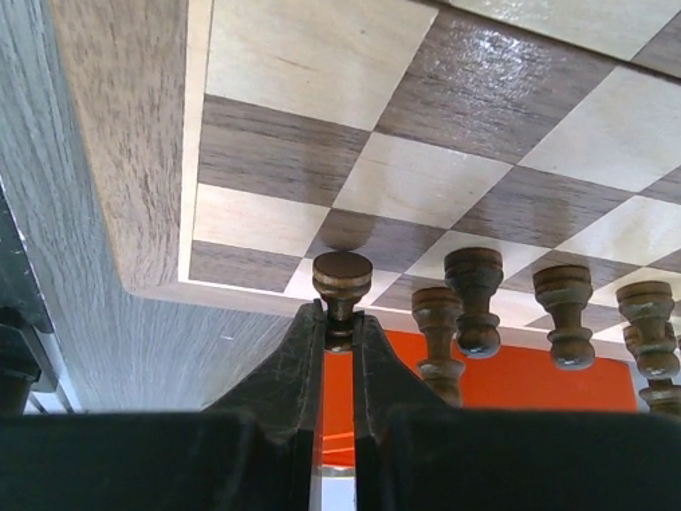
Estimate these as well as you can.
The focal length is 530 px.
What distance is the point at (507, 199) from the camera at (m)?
0.117 m
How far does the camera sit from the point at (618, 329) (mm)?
197 mm
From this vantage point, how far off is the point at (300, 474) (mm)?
74 mm
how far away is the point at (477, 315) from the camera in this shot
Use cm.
13.3 cm
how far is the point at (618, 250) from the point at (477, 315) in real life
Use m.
0.042 m
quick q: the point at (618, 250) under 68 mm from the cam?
no
